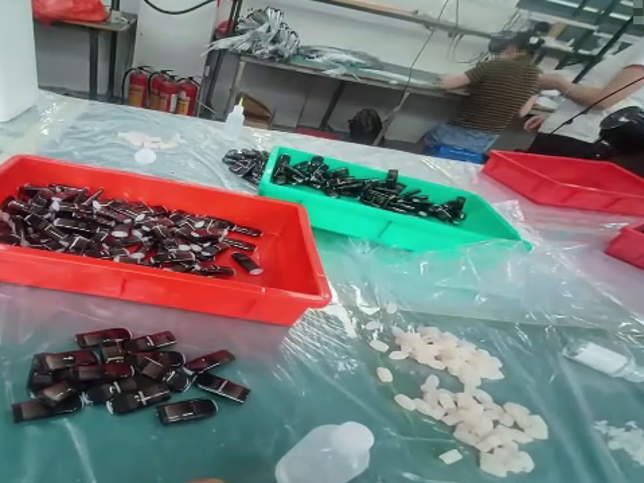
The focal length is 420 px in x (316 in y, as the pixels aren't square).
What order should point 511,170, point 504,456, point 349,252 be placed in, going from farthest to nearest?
point 511,170 > point 349,252 > point 504,456

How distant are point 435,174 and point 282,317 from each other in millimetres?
797

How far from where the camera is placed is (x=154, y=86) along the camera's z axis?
273.5 centimetres

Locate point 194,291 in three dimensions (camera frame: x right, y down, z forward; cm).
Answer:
(-11.1, 5.8, 35.5)

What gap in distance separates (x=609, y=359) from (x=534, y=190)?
659mm

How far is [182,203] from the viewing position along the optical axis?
1.752 feet

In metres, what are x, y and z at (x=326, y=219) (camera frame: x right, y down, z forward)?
(0.001, -0.036, 0.590)

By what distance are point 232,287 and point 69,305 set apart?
0.485 ft

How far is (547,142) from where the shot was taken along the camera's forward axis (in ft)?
6.692

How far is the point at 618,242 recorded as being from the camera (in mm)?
903

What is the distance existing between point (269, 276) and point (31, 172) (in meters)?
0.328

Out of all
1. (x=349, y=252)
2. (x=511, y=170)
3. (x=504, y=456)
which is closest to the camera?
(x=504, y=456)

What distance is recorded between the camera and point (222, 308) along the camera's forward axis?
0.366 m

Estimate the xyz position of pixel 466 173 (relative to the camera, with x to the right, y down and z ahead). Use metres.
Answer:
(0.323, -0.206, 1.172)

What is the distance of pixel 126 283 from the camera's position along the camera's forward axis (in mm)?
339

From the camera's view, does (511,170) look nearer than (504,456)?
No

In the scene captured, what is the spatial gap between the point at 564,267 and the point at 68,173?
74.9cm

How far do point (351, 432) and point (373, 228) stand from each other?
422mm

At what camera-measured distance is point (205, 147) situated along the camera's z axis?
32.02 inches

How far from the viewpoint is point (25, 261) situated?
0.315m

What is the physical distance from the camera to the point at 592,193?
108.3cm
